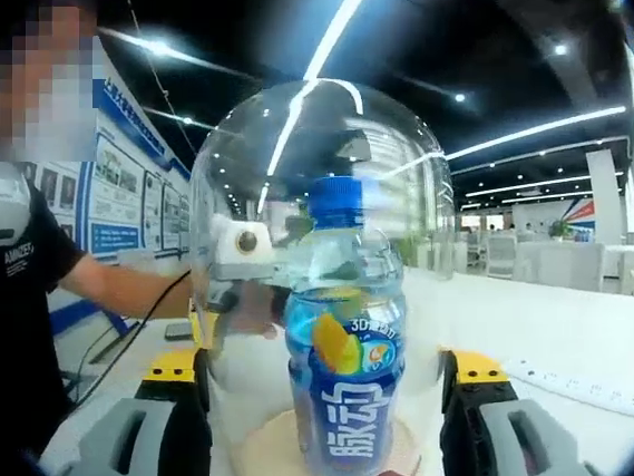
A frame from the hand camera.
<question>Report the depth value at the point at x=480, y=94. Measure in feet.</question>
<answer>6.9 ft</answer>
<question>Roughly how far is the point at x=168, y=158 from the point at x=479, y=185 in the actual scene? Measure in feet.</question>
<answer>21.2 ft</answer>
<question>Quick one: depth of the point at x=168, y=158? Measure in feet.</question>
<answer>10.7 ft</answer>
<question>camera to the point at x=514, y=180 distance pls
Measure in feet.</question>
<answer>12.6 ft</answer>
<question>Would you say the point at x=460, y=117 lies more than 19 ft from where the camera is? Return a boolean.</question>
<answer>false</answer>
<question>How much farther into the scene does the point at x=479, y=185 lie than the point at x=484, y=66? Measure in feet.</question>
<answer>9.5 ft</answer>
<question>Quick one: depth of the point at x=213, y=90? Measure in feet.</question>
<answer>7.9 ft</answer>
